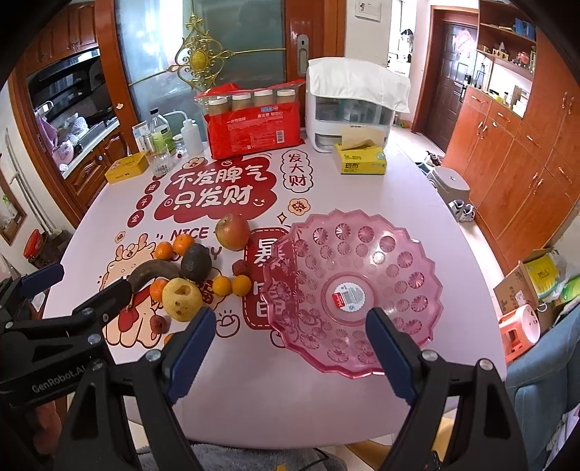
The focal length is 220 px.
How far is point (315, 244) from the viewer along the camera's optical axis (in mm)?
381

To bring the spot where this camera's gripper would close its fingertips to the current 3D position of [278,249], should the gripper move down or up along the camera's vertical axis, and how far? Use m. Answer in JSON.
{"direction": "up", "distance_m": 0.036}

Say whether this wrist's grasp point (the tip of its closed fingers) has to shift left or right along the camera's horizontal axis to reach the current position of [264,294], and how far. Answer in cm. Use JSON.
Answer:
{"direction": "left", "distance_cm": 3.7}

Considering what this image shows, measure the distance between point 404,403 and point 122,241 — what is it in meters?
0.68

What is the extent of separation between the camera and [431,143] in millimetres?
2357

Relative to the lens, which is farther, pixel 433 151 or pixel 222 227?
pixel 433 151

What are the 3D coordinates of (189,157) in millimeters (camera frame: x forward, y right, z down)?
(665, -352, -320)

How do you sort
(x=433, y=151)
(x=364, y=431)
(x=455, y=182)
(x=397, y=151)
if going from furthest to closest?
1. (x=433, y=151)
2. (x=455, y=182)
3. (x=397, y=151)
4. (x=364, y=431)

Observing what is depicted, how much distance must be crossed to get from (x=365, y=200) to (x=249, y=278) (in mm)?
327

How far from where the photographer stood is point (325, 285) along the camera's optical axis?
37.2 cm

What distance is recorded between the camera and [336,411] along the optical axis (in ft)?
0.82

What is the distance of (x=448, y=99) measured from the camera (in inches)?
71.00

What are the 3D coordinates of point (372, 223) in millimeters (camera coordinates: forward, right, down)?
(379, 147, -47)

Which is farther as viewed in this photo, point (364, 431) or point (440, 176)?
point (440, 176)

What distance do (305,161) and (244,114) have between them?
0.744 ft

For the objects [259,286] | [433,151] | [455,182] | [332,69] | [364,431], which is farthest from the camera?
[433,151]

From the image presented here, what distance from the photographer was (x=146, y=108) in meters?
0.60

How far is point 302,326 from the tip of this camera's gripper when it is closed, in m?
0.18

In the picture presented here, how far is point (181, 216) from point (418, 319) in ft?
1.74

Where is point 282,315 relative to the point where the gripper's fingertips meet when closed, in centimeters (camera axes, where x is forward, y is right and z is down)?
(16.1, -1.2, 5.2)

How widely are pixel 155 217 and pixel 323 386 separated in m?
0.53

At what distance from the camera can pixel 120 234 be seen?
46.0 cm

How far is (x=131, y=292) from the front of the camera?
122mm

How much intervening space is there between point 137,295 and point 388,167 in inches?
28.86

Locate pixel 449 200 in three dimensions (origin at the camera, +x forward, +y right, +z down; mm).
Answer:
(1159, 1042, -325)

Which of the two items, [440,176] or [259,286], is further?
[440,176]

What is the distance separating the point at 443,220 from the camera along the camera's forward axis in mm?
466
